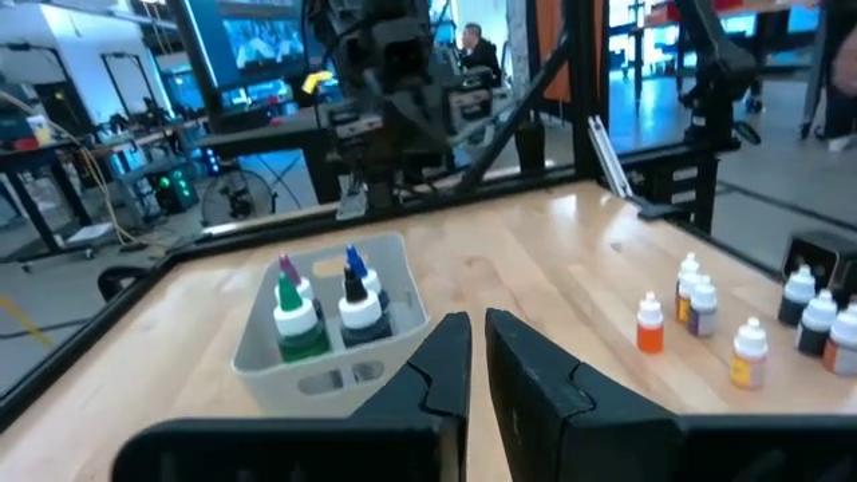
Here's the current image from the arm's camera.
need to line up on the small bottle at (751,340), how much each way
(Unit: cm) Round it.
20 to the right / 10 down
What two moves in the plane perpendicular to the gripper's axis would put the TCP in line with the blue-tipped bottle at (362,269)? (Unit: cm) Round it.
6 to the left / 7 down
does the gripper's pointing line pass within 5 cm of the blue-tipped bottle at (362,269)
No.
